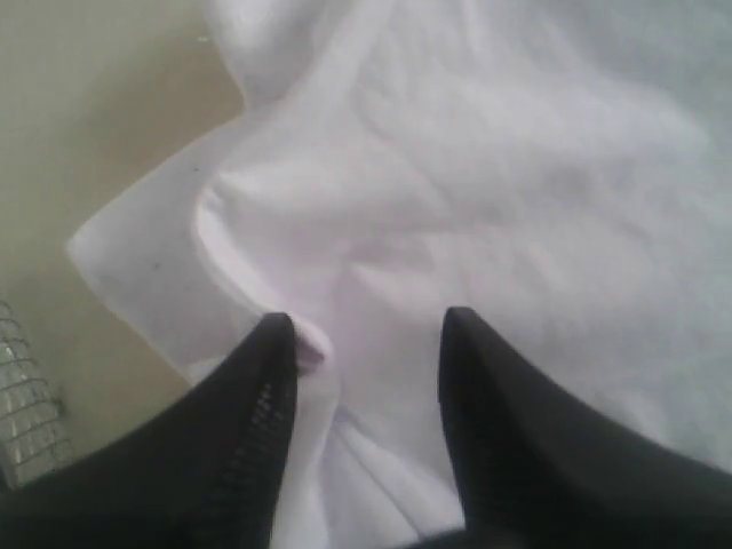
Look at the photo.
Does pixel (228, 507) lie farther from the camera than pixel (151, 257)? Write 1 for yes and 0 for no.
0
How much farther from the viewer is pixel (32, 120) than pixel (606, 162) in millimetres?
Depth difference is 61 millimeters.
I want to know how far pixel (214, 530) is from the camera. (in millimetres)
74 millimeters or so.
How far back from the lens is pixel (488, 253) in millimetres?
Maybe 142 millimeters.
